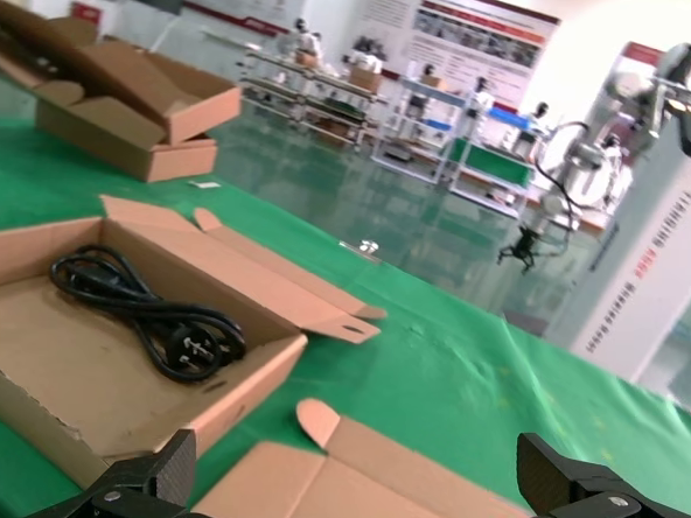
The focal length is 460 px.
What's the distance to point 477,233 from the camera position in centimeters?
361.6 centimeters.

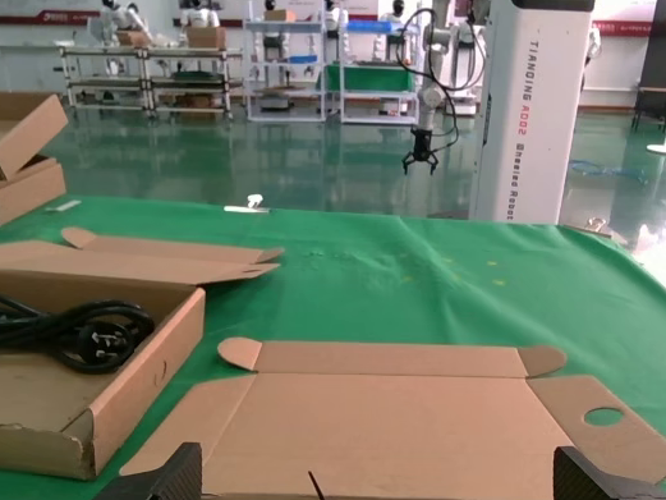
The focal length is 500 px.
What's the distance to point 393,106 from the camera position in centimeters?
464.6 centimeters.

